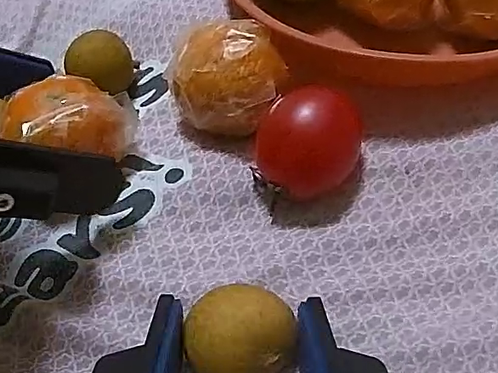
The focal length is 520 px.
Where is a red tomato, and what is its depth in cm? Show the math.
Location: (308, 141)
Opposite edges: (308, 86), (308, 199)
Size in pixels = 199 - 86 = 113 px
Real size: about 3.2 cm
Distance = focal length * real size / size in pixels = 520 * 3.2 / 113 = 14.7 cm
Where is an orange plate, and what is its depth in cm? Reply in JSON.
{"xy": [336, 48], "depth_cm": 14.3}
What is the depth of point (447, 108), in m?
0.153
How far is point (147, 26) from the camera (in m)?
0.197
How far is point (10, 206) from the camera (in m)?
0.120
